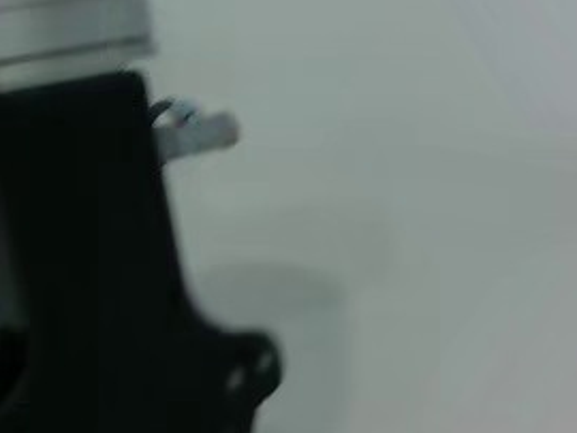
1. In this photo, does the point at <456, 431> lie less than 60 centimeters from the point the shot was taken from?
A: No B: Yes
B
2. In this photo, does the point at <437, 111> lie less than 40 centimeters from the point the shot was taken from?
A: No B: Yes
A
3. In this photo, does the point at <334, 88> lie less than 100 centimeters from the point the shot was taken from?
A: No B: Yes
B
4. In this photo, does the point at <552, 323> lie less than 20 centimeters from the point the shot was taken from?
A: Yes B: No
B
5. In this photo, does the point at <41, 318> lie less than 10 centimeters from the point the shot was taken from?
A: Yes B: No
B
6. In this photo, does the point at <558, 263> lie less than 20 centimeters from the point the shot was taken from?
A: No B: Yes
A
